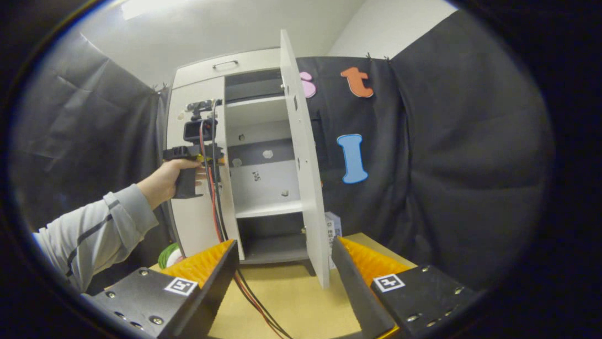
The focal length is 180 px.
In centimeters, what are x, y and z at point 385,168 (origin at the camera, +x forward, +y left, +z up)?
(94.5, -49.5, 0.4)

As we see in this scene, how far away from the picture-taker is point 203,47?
1376 mm

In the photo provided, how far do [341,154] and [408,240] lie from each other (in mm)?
847

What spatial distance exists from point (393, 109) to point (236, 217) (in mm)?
1059

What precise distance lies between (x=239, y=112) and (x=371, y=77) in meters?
0.895

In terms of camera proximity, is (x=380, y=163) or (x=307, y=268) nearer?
(x=307, y=268)

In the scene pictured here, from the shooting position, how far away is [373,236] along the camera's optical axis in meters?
1.002

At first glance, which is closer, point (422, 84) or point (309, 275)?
point (309, 275)

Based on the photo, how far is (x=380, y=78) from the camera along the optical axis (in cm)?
94.5

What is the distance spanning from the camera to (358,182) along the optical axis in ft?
3.157

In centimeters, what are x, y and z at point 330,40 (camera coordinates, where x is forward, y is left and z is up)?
(172.6, -45.6, 193.4)

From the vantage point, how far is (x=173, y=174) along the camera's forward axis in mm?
270

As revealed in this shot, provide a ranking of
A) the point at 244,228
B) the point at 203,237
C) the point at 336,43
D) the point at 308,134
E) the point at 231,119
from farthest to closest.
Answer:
1. the point at 336,43
2. the point at 244,228
3. the point at 231,119
4. the point at 203,237
5. the point at 308,134

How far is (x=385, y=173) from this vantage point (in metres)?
0.948

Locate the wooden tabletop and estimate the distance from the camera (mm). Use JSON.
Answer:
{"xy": [282, 301], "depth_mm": 413}

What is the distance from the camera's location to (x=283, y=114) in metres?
0.752

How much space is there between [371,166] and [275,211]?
2.161 ft

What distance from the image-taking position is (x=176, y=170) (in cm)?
27.7
